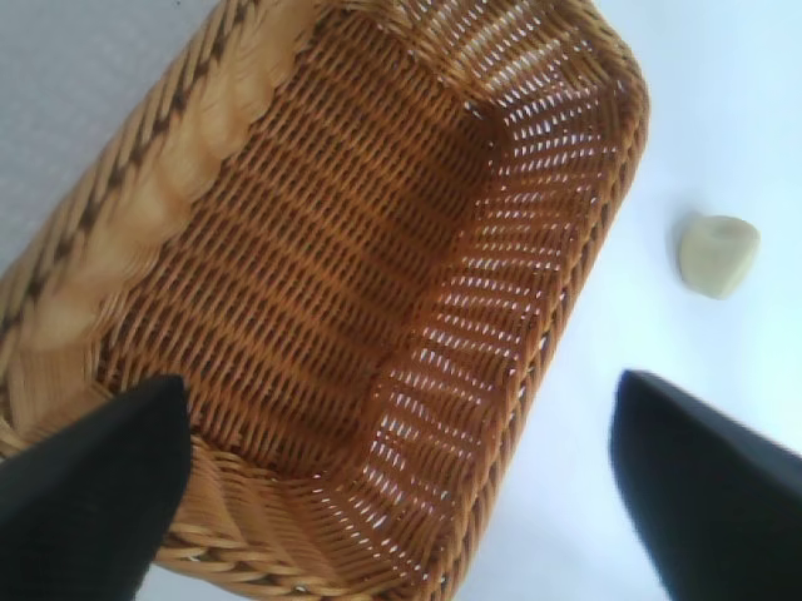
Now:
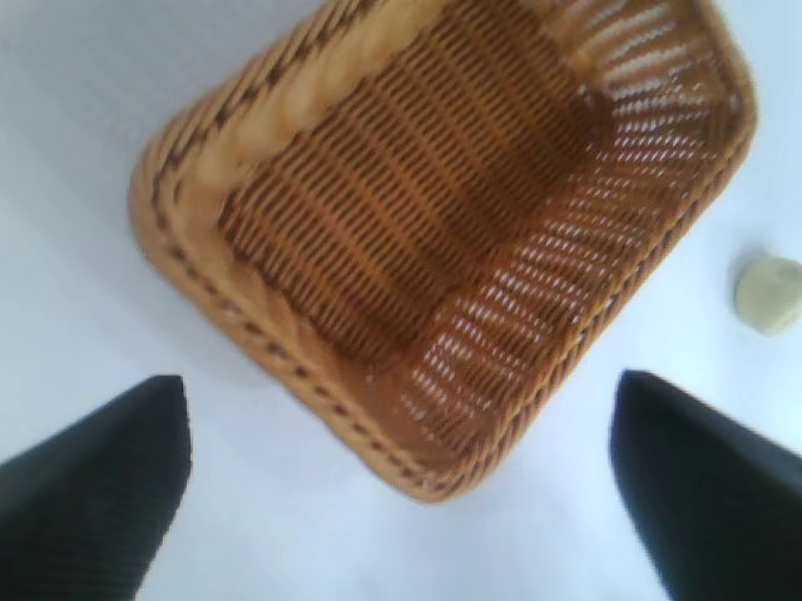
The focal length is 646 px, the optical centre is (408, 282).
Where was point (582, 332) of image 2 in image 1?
[521, 385]
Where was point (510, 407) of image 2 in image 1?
[467, 495]
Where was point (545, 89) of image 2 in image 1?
[428, 116]
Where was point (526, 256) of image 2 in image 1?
[451, 303]
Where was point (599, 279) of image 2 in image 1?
[527, 318]
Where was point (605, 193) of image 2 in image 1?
[515, 213]
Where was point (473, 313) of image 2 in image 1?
[410, 384]
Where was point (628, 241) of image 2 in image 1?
[547, 265]
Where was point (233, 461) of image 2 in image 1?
out of view
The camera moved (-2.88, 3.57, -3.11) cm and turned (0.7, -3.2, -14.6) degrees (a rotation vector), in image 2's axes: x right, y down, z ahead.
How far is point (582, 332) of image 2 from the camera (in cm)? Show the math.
Same point in image 1: (521, 385)
Lens distortion: small
Without the rotation = (521, 385) rotated by (-0.7, 3.2, 14.6) degrees = (527, 424)
Disparity in y = 424 - 332 = 92 px
Pixels from centre = 424 - 282 = 142 px
Depth = (focal length * move down - pixels from centre * move ahead) / disparity = (646 * 3.57 - 142 * (-3.11)) / 92 = (2306.22 - (-441.62)) / 92 = 2747.84 / 92 = 29.9 cm
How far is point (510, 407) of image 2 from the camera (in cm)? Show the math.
Same point in image 1: (467, 495)
Lens distortion: small
Without the rotation = (467, 495) rotated by (-0.7, 3.2, 14.6) degrees = (446, 517)
Disparity in y = 517 - 407 = 110 px
Pixels from centre = 517 - 282 = 235 px
Depth = (focal length * move down - pixels from centre * move ahead) / disparity = (646 * 3.57 - 235 * (-3.11)) / 110 = (2306.22 - (-730.85)) / 110 = 3037.07 / 110 = 27.6 cm
